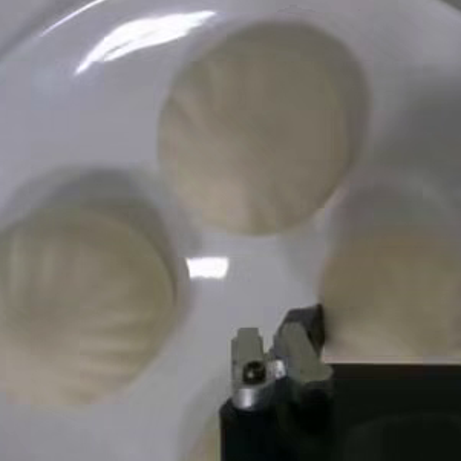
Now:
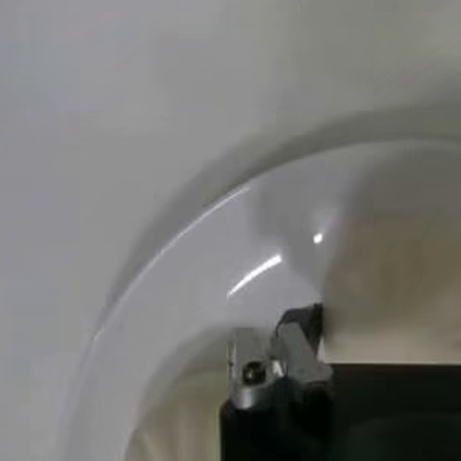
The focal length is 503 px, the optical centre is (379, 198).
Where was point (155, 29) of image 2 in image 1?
out of view
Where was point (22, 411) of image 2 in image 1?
out of view
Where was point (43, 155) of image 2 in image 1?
out of view
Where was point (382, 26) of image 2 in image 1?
out of view
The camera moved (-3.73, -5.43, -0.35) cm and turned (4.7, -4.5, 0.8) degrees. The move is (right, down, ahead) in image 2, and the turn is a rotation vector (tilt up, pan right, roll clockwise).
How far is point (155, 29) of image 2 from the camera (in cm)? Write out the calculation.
In image 1: out of view, so can't triangulate
Estimated depth ≈ 24.8 cm
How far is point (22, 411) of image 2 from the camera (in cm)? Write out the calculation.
In image 1: out of view, so can't triangulate
Estimated depth ≈ 24.6 cm
